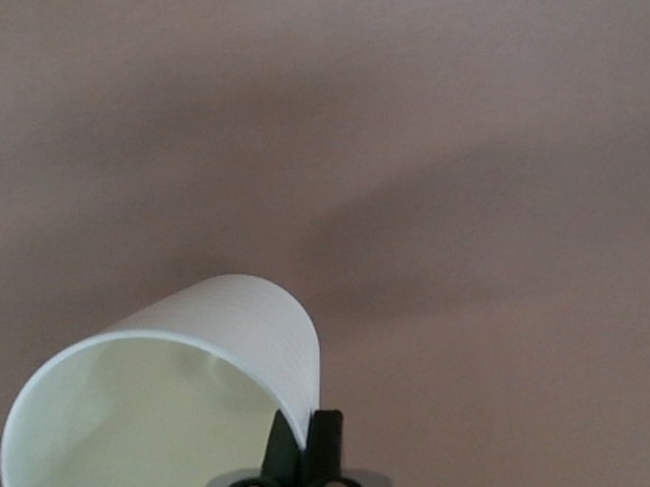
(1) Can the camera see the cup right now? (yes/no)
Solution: Yes
